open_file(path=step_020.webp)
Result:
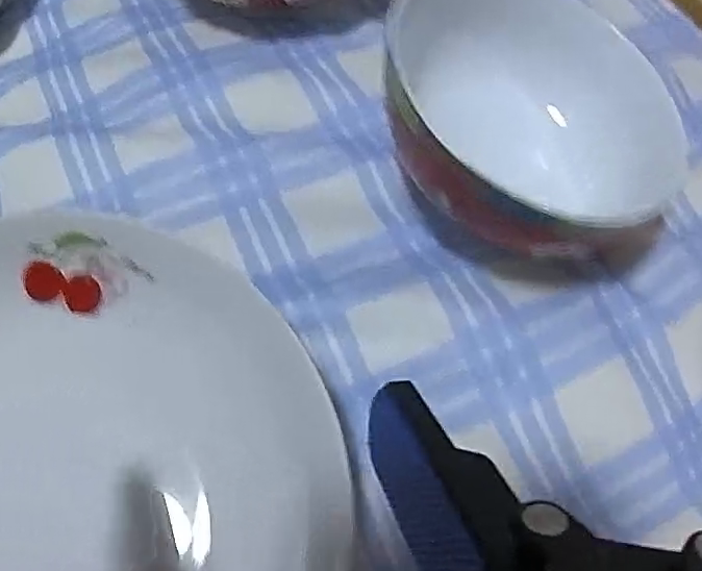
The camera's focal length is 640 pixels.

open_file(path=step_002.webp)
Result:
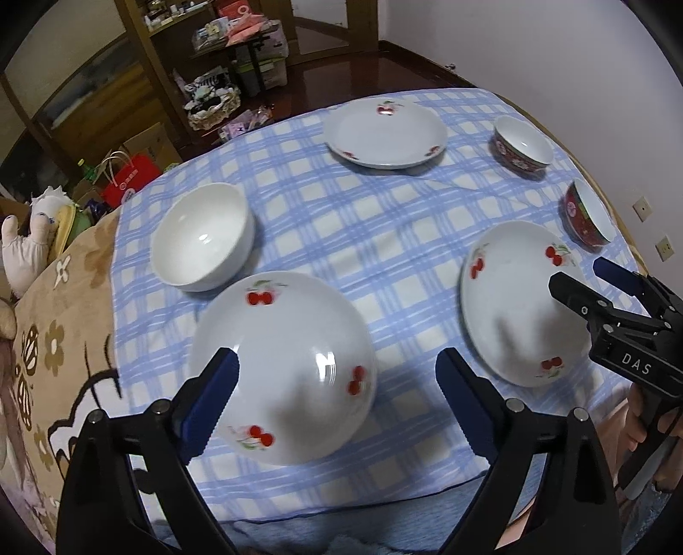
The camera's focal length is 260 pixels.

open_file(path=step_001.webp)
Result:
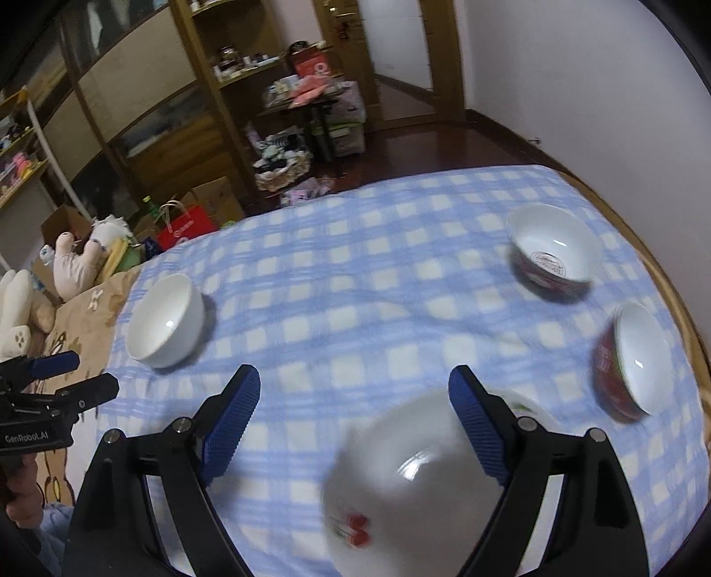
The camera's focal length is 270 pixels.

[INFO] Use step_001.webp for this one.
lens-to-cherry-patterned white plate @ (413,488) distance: 168mm
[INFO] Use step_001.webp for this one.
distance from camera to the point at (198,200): 1136mm
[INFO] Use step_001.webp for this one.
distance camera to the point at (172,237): 875mm
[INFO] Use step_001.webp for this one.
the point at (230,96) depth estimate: 973mm
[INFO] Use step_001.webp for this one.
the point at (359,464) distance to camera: 172mm
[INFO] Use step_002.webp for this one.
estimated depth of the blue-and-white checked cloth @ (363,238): 278mm
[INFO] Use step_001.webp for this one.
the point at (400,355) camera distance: 235mm
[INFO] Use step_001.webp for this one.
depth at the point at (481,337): 222mm
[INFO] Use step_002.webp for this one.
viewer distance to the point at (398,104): 370mm
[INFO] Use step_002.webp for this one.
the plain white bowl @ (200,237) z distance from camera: 308mm
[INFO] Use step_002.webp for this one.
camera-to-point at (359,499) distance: 183mm
